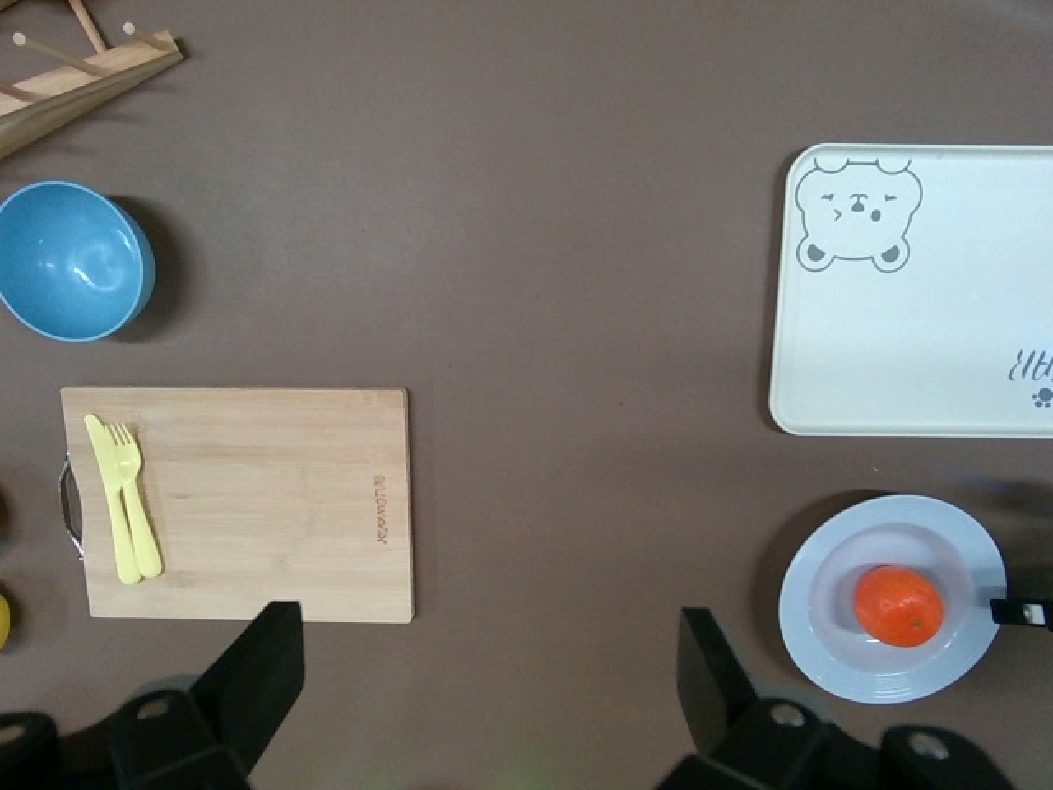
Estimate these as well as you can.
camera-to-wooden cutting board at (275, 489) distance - 61.8 cm.
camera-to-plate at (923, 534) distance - 62.0 cm.
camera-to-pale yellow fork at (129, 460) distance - 60.6 cm.
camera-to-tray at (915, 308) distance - 59.2 cm.
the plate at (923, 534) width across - 21.1 cm.
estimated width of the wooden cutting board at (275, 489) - 32.5 cm.
